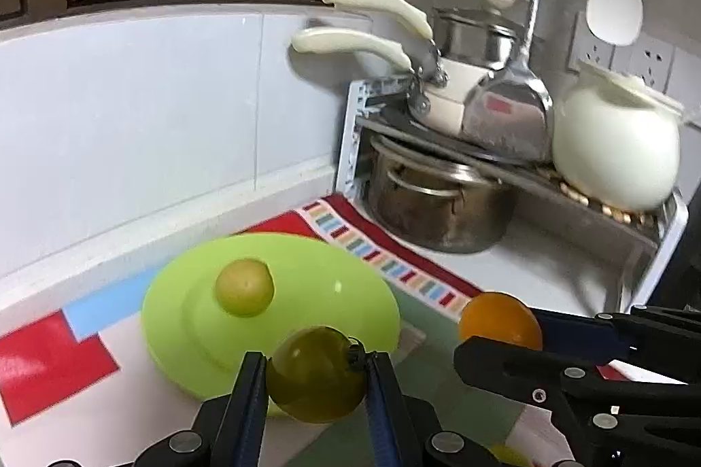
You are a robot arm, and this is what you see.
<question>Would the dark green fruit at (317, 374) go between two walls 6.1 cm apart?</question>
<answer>yep</answer>
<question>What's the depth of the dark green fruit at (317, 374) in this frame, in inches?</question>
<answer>I'd estimate 4.1 in.</answer>
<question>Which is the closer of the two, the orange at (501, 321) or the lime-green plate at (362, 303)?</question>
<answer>It looks like the orange is nearer.</answer>
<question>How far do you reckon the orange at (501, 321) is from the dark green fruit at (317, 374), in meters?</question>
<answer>Best guess: 0.087 m.</answer>
